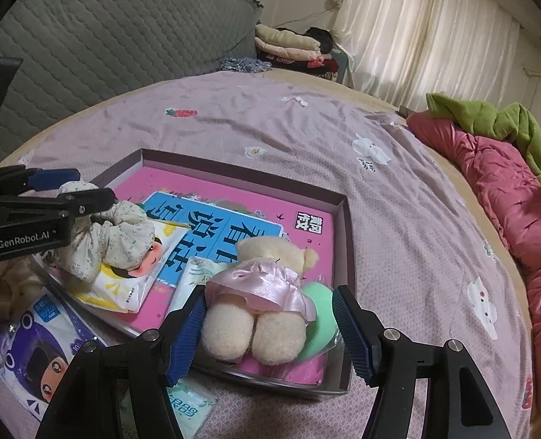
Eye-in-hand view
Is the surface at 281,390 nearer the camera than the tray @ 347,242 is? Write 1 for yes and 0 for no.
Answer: 1
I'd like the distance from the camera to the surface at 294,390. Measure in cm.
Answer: I'd estimate 10.3 centimetres.
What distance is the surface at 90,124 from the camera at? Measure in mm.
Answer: Estimated at 368 millimetres.
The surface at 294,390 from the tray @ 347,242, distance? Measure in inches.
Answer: Approximately 5.9 inches.
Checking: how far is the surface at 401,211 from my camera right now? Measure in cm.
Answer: Approximately 31.1 centimetres.
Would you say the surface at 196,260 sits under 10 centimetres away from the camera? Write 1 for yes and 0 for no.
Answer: 0
